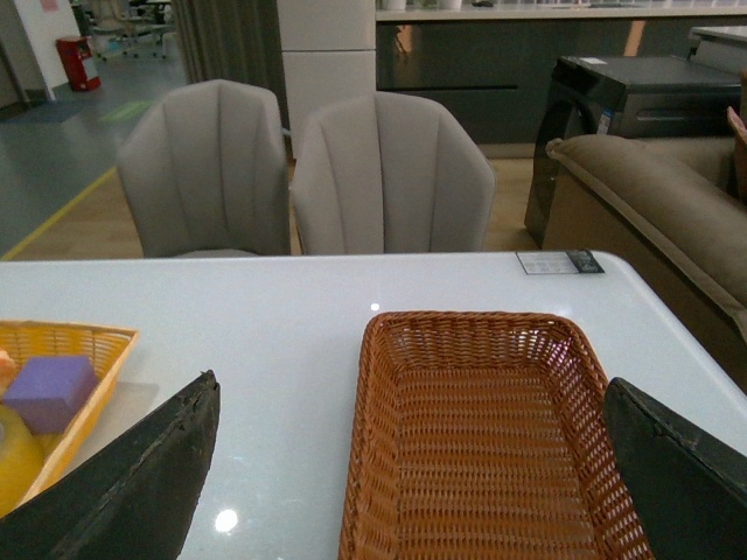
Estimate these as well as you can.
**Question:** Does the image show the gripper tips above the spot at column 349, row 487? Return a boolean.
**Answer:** True.

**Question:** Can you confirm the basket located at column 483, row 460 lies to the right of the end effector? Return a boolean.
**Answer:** True

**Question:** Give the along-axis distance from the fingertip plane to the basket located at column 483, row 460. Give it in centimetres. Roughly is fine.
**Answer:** 25 cm forward.

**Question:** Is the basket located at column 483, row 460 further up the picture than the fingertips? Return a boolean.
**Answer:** False.

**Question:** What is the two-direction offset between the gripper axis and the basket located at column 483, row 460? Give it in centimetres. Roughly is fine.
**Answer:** 10 cm right and 32 cm down.

